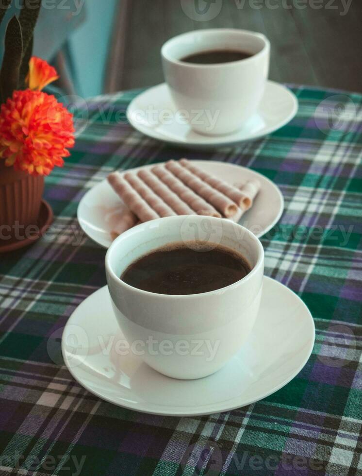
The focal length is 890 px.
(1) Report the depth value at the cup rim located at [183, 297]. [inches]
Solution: about 18.9 inches
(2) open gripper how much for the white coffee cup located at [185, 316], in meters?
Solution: about 0.091 meters
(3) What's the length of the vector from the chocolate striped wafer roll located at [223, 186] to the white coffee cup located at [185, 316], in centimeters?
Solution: about 20.1 centimeters
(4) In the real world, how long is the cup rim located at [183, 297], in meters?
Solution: about 0.091 meters
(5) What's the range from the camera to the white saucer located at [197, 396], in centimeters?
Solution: about 50.9 centimeters
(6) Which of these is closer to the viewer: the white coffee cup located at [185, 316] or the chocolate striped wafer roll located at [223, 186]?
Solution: the white coffee cup
